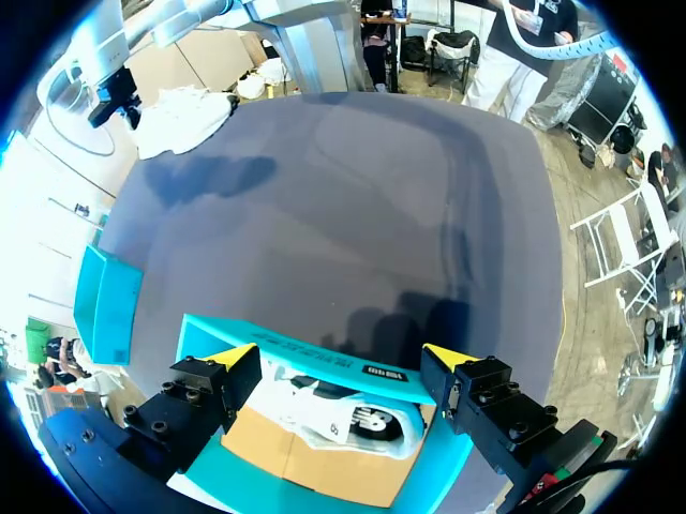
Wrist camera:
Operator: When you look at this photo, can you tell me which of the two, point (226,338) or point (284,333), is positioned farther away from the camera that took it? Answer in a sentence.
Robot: Point (284,333) is the farther one.
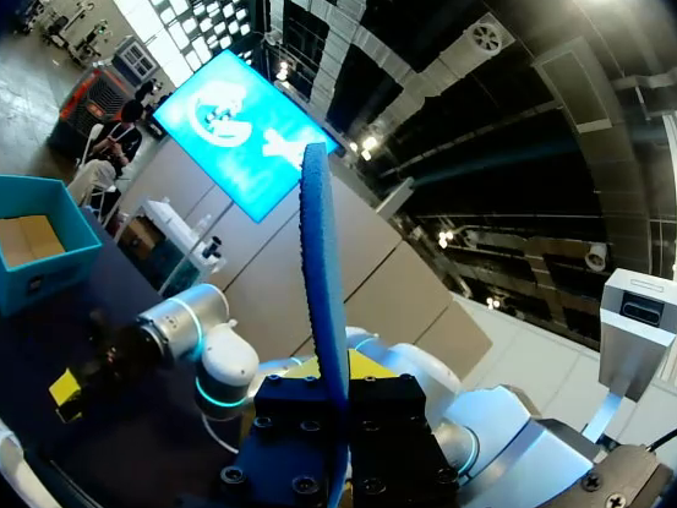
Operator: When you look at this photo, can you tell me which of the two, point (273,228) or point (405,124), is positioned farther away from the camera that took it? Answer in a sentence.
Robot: Point (405,124) is the farther one.
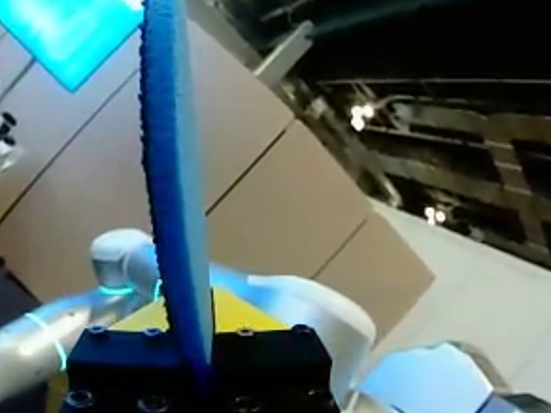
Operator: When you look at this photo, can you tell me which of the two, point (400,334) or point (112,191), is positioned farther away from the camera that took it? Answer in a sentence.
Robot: Point (400,334) is the farther one.
